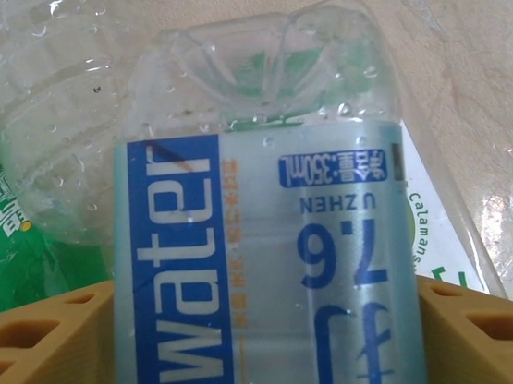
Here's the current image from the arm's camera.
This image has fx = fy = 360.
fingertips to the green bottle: 8.5 centimeters
